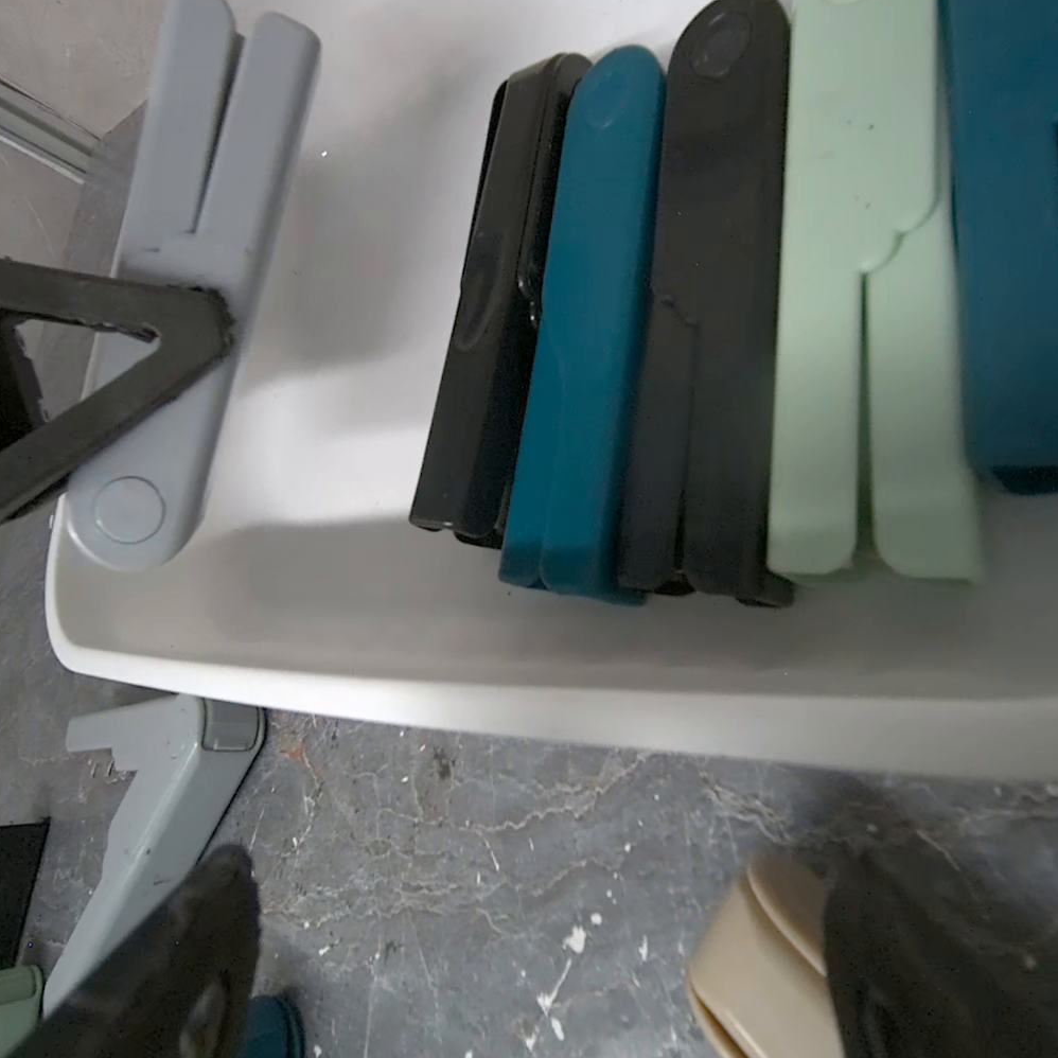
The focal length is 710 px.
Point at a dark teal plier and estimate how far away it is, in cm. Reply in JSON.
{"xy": [588, 310], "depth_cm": 18.5}
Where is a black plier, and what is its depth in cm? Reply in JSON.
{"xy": [493, 300], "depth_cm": 20.1}
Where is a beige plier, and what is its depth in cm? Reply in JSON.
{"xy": [758, 959], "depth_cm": 12.6}
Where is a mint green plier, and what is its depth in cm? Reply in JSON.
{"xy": [857, 244], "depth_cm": 14.7}
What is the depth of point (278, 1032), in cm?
23.0
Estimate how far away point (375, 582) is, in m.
0.255
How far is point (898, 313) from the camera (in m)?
0.141
